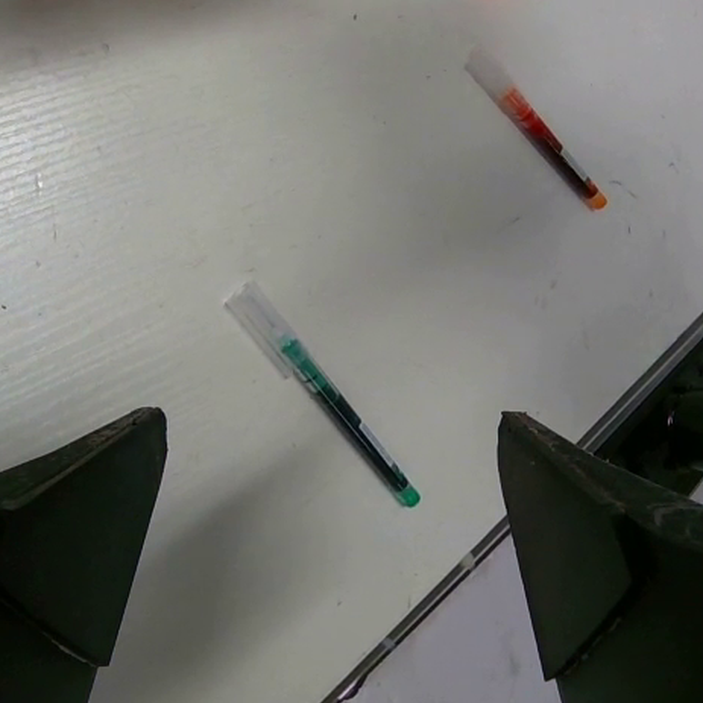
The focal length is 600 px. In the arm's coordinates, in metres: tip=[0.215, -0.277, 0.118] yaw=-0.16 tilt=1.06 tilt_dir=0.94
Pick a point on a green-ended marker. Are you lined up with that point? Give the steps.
Green-ended marker: at (248, 304)
Where the gripper would land if it went straight down: (169, 399)
Error right in the image: about 0.033 m
Error up in the image: about 0.039 m
Image right, in the arm's axes = (cos(yaw), sin(yaw)) = (cos(-0.16), sin(-0.16)) = (0.987, -0.159)
Image up, in the arm's axes = (-sin(yaw), cos(yaw)) = (0.159, 0.987)
Move = error right * image right + error up * image up = 0.033 * (0.987, -0.159) + 0.039 * (0.159, 0.987) = (0.039, 0.033) m
New position = tip + move = (0.215, -0.277) + (0.039, 0.033) = (0.254, -0.244) m
Length of the move = sqrt(0.039^2 + 0.033^2) = 0.051 m
Lined up (within 0.02 m)? 0.051 >= 0.02, so no
